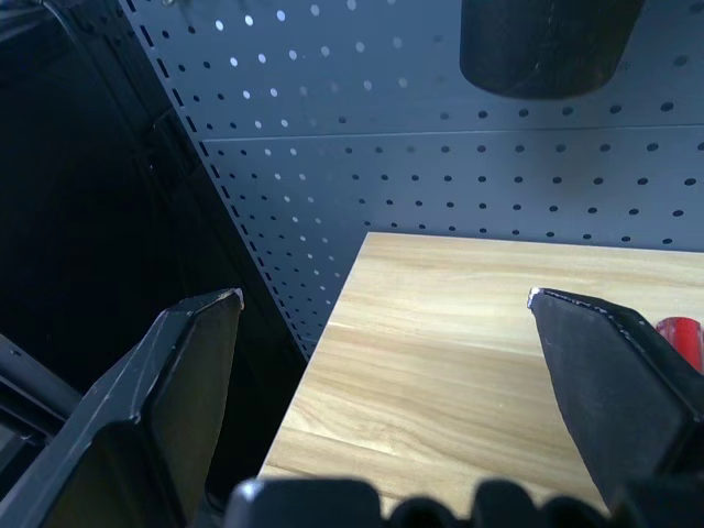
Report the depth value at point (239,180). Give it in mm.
About 415 millimeters

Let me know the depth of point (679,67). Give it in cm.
About 22.0 centimeters

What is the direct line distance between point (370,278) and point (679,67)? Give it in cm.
About 22.7 centimeters

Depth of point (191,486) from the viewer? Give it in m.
About 0.072 meters

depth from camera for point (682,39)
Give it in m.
About 0.211 meters

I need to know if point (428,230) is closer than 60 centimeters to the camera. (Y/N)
Y

